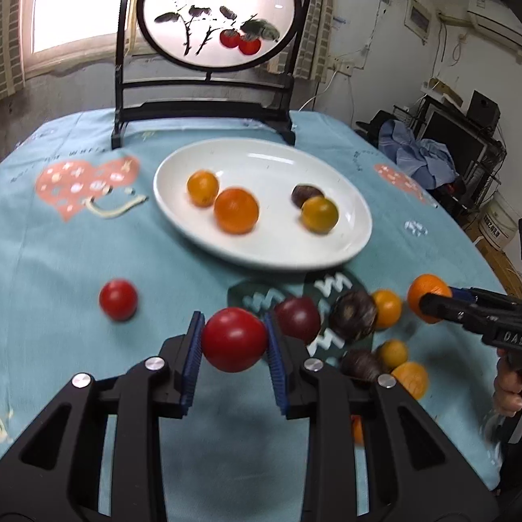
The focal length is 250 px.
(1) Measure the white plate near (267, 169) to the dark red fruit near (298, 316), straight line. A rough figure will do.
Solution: About 25cm.
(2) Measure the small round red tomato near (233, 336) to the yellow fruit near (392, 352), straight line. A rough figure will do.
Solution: About 15cm.
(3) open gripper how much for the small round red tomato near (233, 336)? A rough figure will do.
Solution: About 3cm.
